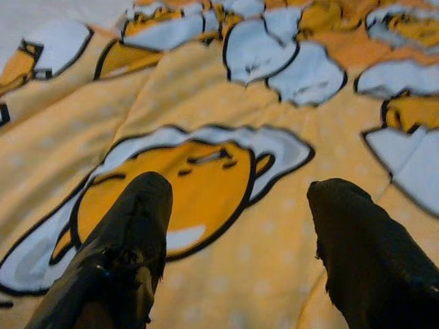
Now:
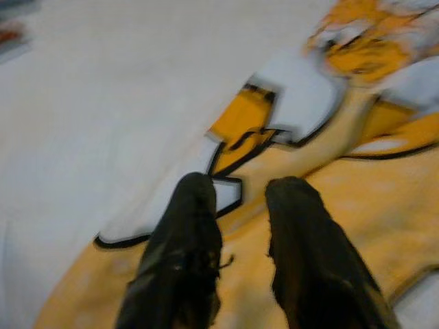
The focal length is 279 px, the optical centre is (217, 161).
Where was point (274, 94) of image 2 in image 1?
[41, 47]
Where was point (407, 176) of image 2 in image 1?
[126, 84]
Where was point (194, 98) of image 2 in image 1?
hidden
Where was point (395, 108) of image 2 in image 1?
[137, 49]
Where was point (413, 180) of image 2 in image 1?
[129, 86]
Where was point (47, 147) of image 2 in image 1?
out of view
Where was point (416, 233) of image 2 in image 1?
[126, 114]
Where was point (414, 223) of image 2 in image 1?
[126, 109]
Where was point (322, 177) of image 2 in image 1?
[71, 94]
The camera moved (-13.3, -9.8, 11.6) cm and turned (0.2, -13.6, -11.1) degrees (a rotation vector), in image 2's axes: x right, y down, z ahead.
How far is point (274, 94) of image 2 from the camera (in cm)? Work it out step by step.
Match in image 1: (41, 47)
Lens distortion: small
Corrected for the turn = (41, 47) rotated by (-0.2, 13.6, 11.1) degrees = (144, 37)
Parallax in x = 144 - 274 = -130 px
Pixels from centre = 144 - 217 = -73 px
Depth = (focal length * move right - pixels from centre * move ahead) / parallax = (279 * (-13.3) - (-73) * 11.6) / (-130) = (-3710.7 - (-846.8)) / (-130) = -2863.9 / (-130) = 22.0 cm
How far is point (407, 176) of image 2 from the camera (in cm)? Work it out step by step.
Match in image 1: (126, 84)
Lens distortion: small
Corrected for the turn = (126, 84) rotated by (-0.2, 13.6, 11.1) degrees = (210, 79)
Parallax in x = 210 - 407 = -197 px
Pixels from centre = 210 - 217 = -7 px
Depth = (focal length * move right - pixels from centre * move ahead) / parallax = (279 * (-13.3) - (-7) * 11.6) / (-197) = (-3710.7 - (-81.2)) / (-197) = -3629.5 / (-197) = 18.4 cm
